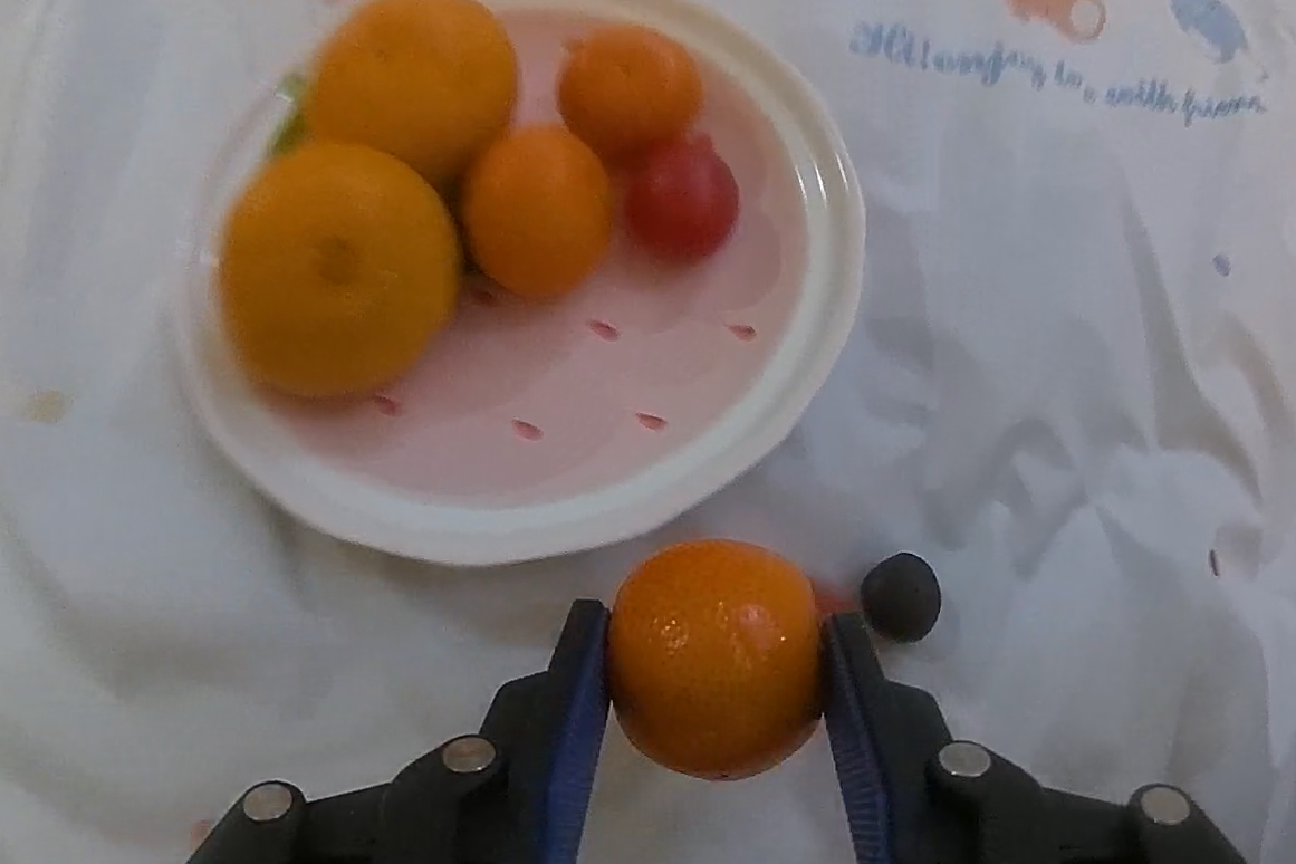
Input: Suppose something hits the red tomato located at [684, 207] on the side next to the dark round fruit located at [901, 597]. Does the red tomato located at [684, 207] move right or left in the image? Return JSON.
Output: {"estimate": "left"}
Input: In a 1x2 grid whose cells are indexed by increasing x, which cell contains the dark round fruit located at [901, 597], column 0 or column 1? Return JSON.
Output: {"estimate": "column 1"}
